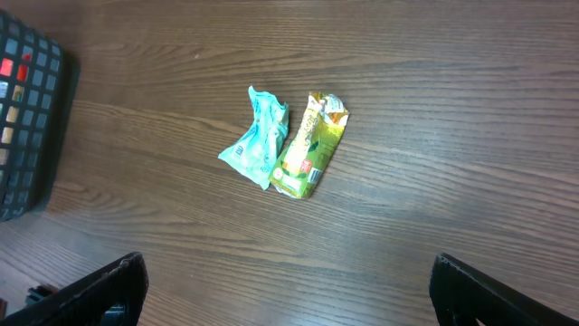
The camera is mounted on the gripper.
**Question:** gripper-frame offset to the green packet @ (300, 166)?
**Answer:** 0.016 meters right, then 0.087 meters down, then 0.260 meters forward

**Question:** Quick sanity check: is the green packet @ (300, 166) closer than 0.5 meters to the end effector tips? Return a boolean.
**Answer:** True

